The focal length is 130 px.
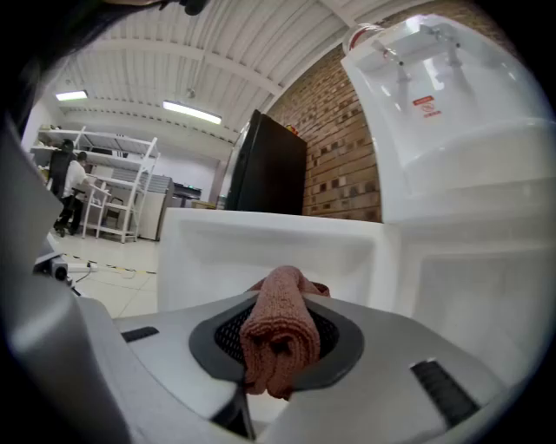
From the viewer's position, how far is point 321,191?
2.202ft

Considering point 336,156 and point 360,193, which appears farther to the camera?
point 336,156

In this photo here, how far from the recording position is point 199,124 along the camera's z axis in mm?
2206

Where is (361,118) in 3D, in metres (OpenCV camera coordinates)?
(0.445, -0.553, 0.523)

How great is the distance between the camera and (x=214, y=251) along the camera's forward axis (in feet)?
0.546

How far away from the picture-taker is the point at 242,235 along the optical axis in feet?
0.506

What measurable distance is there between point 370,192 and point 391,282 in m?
0.485

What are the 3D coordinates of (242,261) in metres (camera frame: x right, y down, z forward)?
(-0.046, 0.052, 0.161)

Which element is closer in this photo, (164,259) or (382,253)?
(382,253)

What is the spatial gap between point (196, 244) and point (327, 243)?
0.172 meters

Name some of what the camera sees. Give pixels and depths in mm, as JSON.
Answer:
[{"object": "folded reddish-brown cloth", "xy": [280, 331], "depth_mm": 48}]

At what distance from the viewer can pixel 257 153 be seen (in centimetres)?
57.5

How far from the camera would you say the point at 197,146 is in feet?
8.806

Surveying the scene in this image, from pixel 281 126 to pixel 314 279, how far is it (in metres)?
0.810

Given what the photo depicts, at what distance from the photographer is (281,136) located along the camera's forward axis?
66.4cm

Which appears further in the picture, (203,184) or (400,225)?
(203,184)

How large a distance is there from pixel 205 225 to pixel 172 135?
151.32 inches

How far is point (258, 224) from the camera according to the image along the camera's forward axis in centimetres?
13.0
